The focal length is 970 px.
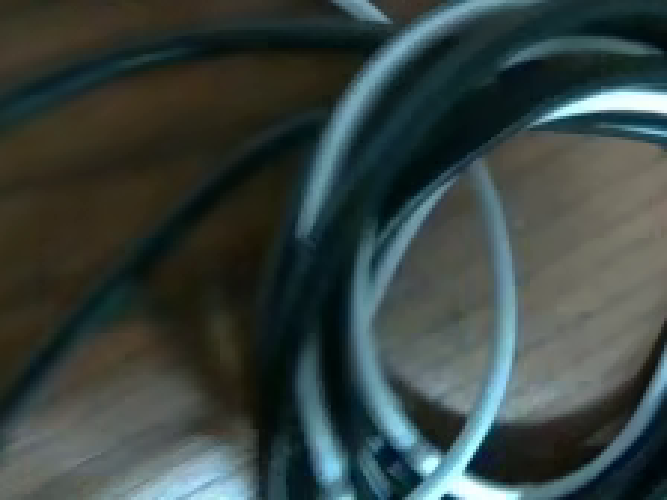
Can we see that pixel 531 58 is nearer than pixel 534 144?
Yes

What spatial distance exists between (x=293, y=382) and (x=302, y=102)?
0.04m

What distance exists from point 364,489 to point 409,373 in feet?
0.07

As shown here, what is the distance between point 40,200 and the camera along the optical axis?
0.13m

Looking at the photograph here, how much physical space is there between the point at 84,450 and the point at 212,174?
1.63 inches

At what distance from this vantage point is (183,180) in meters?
0.14

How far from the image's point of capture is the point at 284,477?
12.8cm

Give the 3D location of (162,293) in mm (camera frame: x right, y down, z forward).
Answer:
(-23, 6, 137)

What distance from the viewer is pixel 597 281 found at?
0.15 m

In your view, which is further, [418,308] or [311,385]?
[418,308]

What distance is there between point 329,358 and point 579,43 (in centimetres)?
5.4

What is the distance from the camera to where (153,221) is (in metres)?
0.14

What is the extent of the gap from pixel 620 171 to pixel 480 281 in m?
0.03

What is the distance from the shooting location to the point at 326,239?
0.385ft

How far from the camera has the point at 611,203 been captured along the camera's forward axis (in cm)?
14.9

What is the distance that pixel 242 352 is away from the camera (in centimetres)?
14.0

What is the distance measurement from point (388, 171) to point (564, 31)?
1.25 inches

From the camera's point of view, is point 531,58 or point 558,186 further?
point 558,186

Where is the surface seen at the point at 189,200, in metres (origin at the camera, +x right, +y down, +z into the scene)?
(-0.019, -0.007, 0.135)

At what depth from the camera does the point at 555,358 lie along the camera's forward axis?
149 mm

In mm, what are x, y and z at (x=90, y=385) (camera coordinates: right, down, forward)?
(-33, 18, 136)
